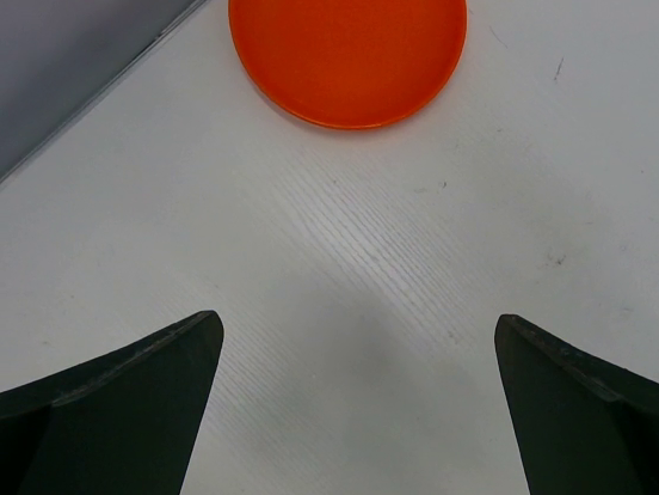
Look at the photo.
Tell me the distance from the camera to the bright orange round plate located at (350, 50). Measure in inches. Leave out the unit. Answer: 12.0
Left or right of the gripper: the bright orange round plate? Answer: left
